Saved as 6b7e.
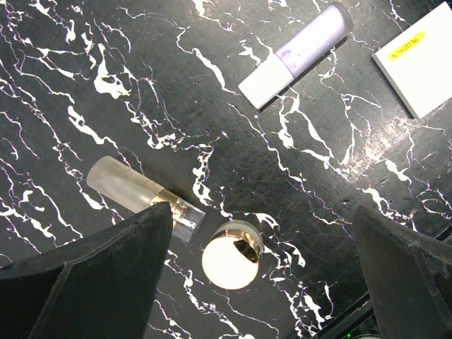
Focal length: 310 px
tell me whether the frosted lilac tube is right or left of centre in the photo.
Right.
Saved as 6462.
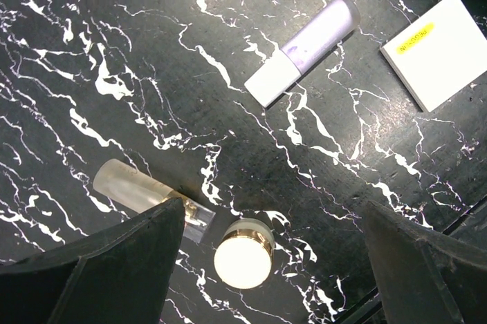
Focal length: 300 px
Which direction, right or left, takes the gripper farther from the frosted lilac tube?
Left.
